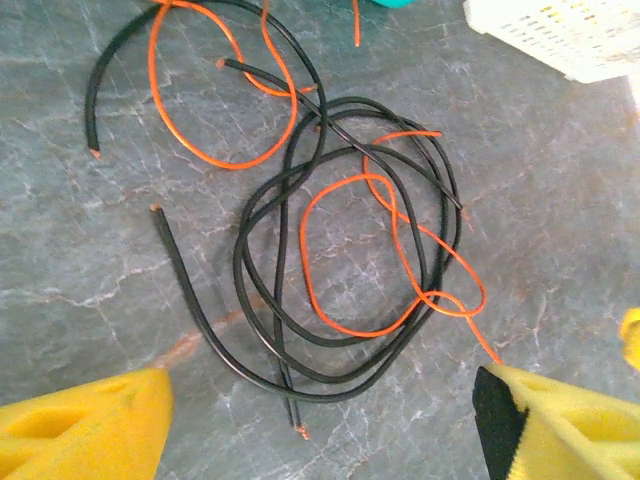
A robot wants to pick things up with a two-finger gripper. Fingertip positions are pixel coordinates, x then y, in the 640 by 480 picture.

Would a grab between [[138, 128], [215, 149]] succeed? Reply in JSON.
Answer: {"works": false, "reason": "slips"}

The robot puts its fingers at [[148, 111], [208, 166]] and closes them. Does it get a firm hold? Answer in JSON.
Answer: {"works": false, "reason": "too_narrow"}

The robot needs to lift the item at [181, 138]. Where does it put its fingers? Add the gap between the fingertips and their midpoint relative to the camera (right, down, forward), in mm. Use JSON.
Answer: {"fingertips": [[161, 168], [202, 122]], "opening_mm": 26, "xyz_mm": [-50, -36, 149]}

